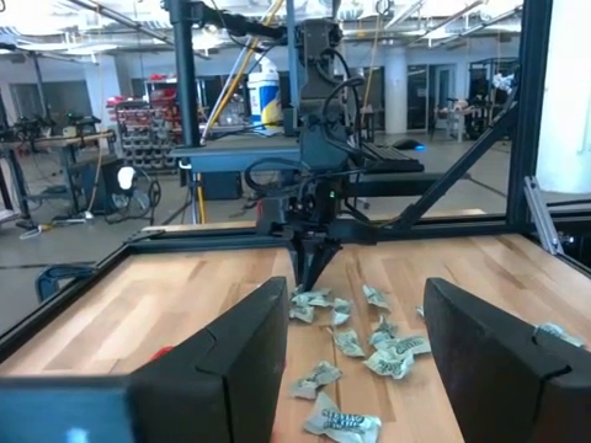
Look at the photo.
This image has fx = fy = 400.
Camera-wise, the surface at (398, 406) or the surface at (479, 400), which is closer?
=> The surface at (479, 400) is closest.
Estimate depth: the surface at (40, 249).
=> It's 3117 mm away.
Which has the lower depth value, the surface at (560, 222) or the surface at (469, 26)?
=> The nearer one is the surface at (560, 222).
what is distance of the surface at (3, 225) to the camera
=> About 3721 mm from the camera.
